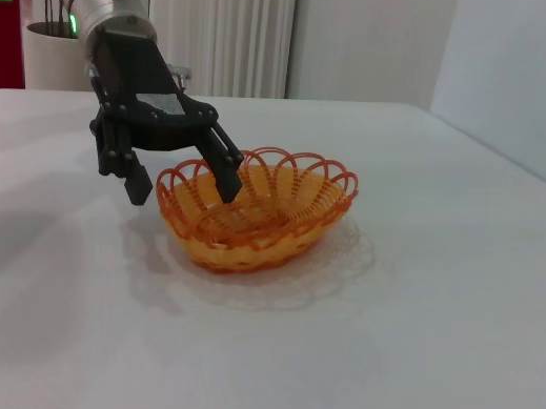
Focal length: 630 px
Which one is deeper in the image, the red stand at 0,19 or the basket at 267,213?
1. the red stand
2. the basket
1
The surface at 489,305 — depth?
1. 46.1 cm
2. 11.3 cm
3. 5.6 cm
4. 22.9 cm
1
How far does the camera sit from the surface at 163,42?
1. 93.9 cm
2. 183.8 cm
2
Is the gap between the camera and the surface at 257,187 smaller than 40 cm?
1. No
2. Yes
1
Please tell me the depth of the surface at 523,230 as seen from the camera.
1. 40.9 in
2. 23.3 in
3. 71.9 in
2
